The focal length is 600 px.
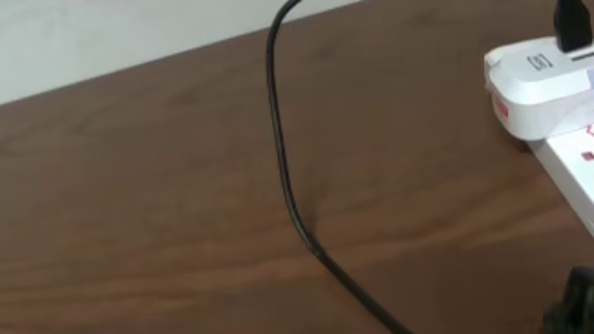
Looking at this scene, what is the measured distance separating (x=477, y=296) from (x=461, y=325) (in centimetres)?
1.7

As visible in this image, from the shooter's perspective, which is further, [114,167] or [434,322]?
[114,167]

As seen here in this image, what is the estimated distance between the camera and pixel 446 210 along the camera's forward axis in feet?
1.11

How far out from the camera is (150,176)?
44.5 centimetres

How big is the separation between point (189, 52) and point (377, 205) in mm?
329

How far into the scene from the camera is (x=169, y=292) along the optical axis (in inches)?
13.57

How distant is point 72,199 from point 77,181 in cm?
2.4

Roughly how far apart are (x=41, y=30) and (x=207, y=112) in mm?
227

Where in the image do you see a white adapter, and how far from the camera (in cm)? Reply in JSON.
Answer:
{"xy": [551, 73], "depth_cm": 31.6}

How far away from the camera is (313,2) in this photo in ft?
1.94

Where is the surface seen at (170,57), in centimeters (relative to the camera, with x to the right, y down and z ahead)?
(-13.4, -11.6, 60.9)

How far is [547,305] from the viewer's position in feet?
0.91

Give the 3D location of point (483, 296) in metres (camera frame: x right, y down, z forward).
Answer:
(0.085, 0.059, 0.289)

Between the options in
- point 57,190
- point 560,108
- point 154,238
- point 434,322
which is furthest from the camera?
point 57,190

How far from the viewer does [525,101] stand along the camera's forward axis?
12.40 inches

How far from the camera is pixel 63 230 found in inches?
16.53

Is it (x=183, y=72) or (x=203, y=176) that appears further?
(x=183, y=72)

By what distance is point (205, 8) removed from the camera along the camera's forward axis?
22.67 inches
